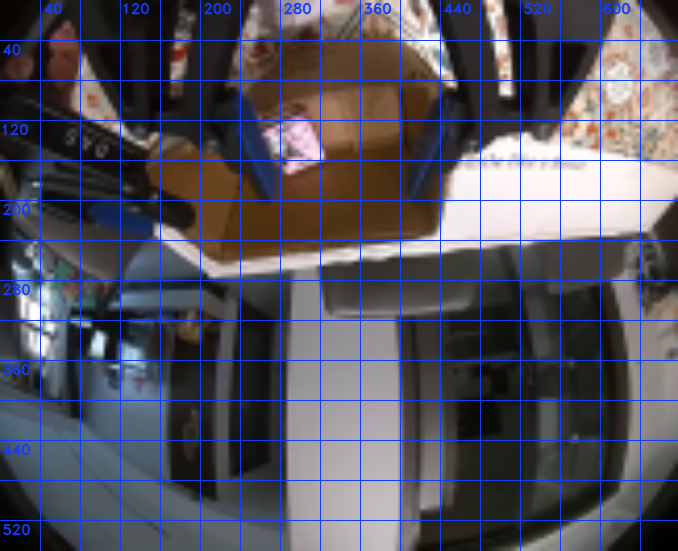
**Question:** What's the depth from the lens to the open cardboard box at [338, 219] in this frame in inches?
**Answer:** 9.8

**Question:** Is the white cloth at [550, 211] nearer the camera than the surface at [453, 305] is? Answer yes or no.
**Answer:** yes

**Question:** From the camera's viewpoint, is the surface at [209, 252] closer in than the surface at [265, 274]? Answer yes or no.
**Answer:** yes

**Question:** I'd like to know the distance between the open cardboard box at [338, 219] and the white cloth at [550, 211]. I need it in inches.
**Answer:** 17.9

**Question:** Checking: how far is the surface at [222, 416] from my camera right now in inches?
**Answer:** 80.1

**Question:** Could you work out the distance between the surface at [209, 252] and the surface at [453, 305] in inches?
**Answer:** 20.4

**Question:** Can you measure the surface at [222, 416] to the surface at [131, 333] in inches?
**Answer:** 66.1

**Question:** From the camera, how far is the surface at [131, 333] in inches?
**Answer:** 95.5

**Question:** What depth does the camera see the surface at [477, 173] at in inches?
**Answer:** 13.3

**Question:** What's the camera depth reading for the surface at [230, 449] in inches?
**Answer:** 78.0

